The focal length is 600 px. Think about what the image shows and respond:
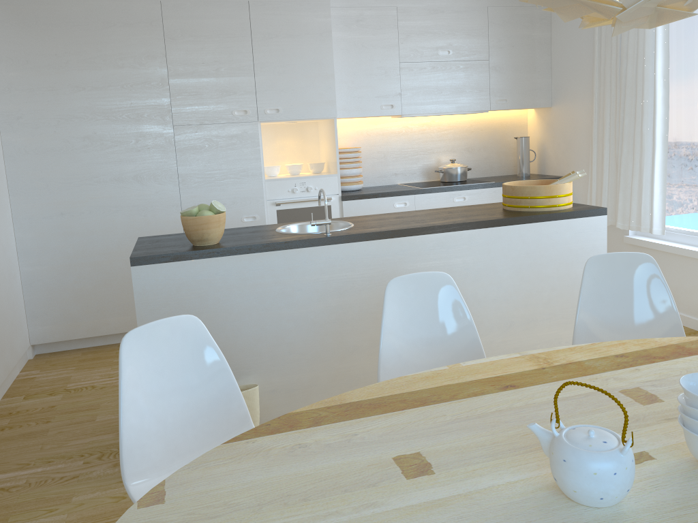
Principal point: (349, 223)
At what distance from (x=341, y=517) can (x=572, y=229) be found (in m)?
2.43

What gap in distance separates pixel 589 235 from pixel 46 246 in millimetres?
3478

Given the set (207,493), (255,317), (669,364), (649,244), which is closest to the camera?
(207,493)

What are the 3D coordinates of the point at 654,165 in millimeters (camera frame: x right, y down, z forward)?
(2070, -392, 4095)

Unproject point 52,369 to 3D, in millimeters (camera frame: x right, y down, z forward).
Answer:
(-1953, 963, 3978)

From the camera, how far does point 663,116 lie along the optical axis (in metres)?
4.04

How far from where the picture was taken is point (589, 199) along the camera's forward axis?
480 cm

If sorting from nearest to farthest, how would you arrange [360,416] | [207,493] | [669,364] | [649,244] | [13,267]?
1. [207,493]
2. [360,416]
3. [669,364]
4. [13,267]
5. [649,244]

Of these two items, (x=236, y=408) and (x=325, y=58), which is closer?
(x=236, y=408)

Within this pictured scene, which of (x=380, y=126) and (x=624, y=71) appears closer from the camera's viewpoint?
(x=624, y=71)

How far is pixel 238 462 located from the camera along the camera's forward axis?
1304mm

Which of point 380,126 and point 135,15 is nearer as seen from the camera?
point 135,15

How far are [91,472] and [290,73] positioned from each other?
291 cm

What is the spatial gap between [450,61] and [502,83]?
507mm

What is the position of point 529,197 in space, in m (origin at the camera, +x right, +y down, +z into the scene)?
(0.96, -0.14, 3.22)

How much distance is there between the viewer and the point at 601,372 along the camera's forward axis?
166 centimetres

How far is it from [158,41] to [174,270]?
2195mm

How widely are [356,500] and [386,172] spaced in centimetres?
434

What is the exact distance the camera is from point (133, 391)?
169 centimetres

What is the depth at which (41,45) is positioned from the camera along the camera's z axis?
13.1 ft

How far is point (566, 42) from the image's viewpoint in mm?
5007

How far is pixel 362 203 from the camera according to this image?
4.72 m

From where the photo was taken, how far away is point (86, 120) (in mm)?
4107
